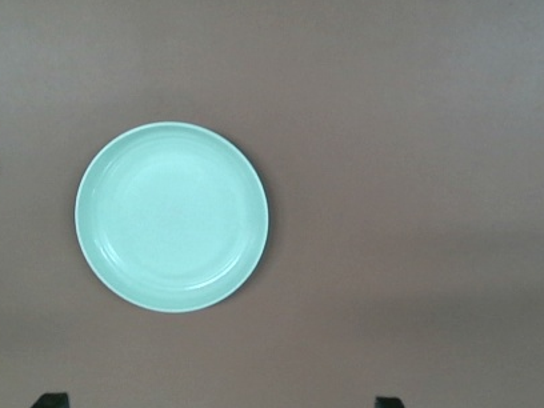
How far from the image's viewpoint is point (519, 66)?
538mm

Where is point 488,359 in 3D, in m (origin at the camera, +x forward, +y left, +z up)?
(0.586, -0.247, -0.178)

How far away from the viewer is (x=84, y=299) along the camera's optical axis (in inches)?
22.26

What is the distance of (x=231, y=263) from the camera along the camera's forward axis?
0.552 metres

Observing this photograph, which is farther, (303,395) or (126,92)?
(303,395)

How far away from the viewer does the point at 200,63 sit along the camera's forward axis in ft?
1.738

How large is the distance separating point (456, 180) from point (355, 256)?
0.442 feet

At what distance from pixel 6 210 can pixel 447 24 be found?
1.645ft

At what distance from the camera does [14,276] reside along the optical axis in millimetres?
560

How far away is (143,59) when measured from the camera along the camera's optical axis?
528mm

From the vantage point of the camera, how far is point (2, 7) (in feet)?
1.694

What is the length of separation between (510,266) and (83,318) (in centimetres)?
47.7

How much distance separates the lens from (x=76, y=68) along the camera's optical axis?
1.731 feet

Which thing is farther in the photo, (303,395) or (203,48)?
(303,395)

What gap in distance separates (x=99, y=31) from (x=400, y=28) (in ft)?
1.001

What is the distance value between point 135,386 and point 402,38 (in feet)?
1.570

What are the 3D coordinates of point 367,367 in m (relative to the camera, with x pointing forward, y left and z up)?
(0.584, -0.108, -0.186)

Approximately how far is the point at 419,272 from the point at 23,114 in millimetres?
456

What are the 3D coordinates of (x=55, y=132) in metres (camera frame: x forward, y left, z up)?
(0.537, 0.227, 0.075)

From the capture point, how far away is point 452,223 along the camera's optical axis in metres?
0.561

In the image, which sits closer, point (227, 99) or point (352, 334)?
point (227, 99)
